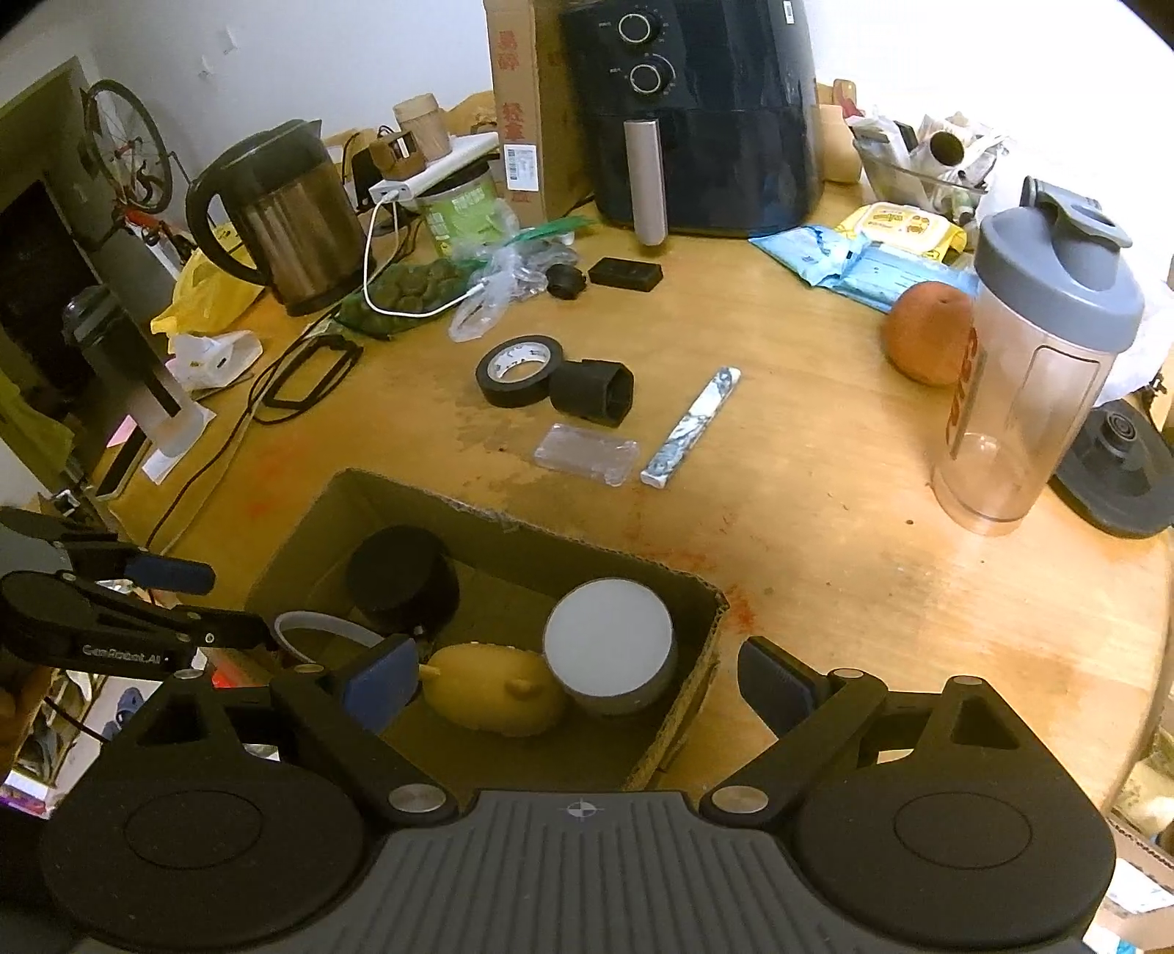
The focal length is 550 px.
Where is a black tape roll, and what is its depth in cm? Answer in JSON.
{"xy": [536, 349], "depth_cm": 44.6}
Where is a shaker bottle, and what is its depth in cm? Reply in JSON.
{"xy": [177, 435], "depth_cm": 51.4}
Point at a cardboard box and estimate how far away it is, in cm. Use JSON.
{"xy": [540, 130], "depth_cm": 50.0}
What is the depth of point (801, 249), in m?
0.463
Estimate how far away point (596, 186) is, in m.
0.567
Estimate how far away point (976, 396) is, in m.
0.223
